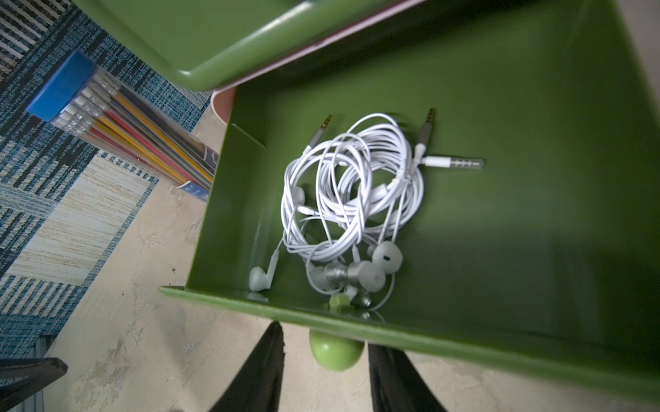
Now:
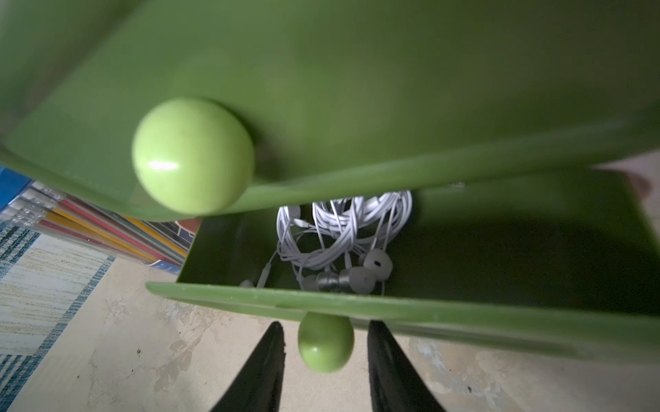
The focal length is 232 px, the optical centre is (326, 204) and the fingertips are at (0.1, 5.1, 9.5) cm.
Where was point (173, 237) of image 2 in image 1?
[200, 162]
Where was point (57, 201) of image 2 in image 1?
[103, 110]
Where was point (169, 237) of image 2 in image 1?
[197, 162]
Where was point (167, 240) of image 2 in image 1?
[196, 165]
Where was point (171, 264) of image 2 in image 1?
[199, 187]
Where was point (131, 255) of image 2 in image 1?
[166, 175]
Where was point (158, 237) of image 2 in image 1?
[189, 161]
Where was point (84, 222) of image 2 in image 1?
[129, 138]
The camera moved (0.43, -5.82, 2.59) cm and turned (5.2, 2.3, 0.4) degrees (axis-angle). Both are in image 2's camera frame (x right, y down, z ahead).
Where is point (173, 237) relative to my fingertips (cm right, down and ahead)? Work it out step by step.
Same point in image 1: (200, 162)
Lens distortion: small, but non-square pixels can throw off triangulation
Depth ~ 27.3 cm
Right of the camera ~ -18.0 cm
Down from the camera ~ 3.7 cm
From the fingertips = (right, down, depth) - fingertips = (-18.0, 3.7, 27.3) - (0.1, 5.1, 9.5) = (-18.1, -1.4, 17.8) cm
Would the fingertips close on that exact spot? no
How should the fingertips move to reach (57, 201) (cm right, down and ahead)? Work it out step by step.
Same point in image 1: (103, 110)
Lens distortion: small, but non-square pixels can throw off triangulation
Depth ~ 19.5 cm
Right of the camera = (x - centre x) * depth / focal length = (57 - 326) * 19.5 / 232 = -22.6 cm
Down from the camera = (y - centre y) * depth / focal length = (201 - 204) * 19.5 / 232 = -0.3 cm
From the fingertips = (right, down, depth) - fingertips = (-22.6, -0.3, 19.5) - (0.1, 5.1, 9.5) = (-22.7, -5.4, 10.0) cm
Would the fingertips close on that exact spot? no
